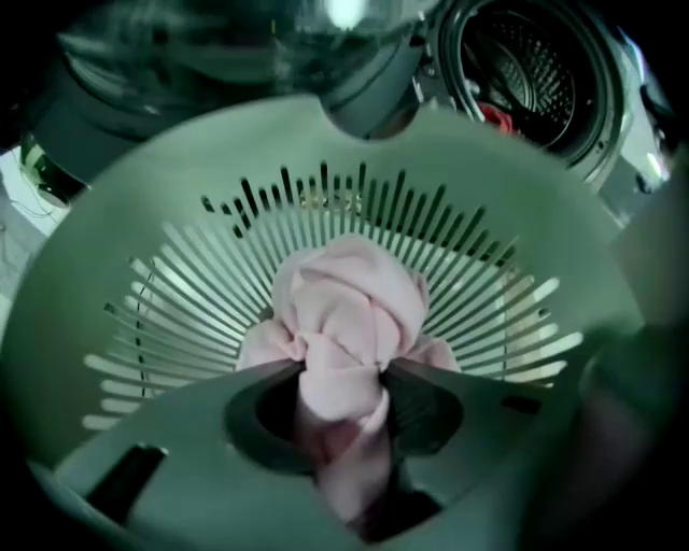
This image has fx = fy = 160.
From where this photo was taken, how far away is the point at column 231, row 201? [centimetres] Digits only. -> 14
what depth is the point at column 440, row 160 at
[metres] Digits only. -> 0.12
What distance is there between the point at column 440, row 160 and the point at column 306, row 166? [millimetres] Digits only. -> 131
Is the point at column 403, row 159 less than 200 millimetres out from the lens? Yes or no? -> Yes.
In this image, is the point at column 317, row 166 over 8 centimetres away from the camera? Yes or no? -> Yes.
